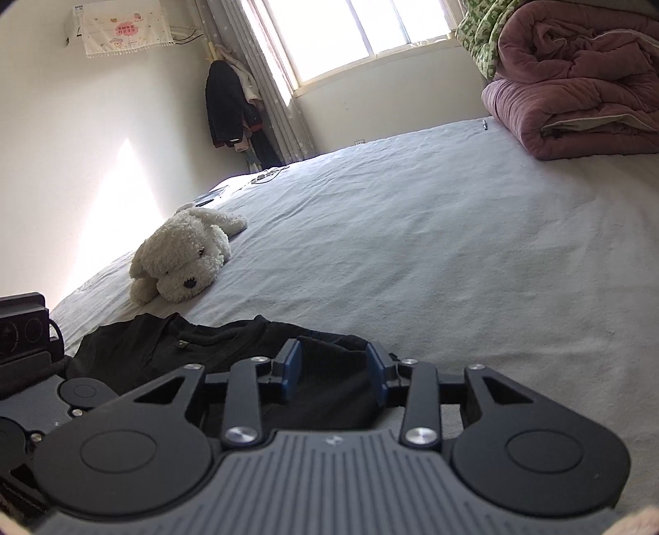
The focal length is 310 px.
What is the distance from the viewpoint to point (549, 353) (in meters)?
0.139

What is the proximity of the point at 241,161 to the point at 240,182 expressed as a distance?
4.008 ft

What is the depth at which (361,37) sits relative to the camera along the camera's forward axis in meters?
1.767

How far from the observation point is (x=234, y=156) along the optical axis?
237.6 centimetres

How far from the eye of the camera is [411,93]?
179.3cm

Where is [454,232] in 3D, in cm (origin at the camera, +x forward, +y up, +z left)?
(29.8, 4.3, -12.9)

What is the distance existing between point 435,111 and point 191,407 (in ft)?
7.183

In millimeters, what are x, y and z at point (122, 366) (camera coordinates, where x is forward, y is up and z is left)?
(300, -116, 258)

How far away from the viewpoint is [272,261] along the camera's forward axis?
408 millimetres

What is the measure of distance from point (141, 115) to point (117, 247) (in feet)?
3.156

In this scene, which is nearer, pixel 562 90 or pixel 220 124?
pixel 562 90

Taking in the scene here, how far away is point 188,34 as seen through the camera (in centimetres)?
180.8

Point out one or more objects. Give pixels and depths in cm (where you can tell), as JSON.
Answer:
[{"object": "window", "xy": [349, 37]}, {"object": "white plush dog", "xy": [185, 262], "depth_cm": 40.3}]

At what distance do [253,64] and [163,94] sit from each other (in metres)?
0.740

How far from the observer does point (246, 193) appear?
1.064 m

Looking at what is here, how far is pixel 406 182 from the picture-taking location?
1.686ft

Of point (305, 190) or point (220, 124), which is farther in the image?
point (220, 124)
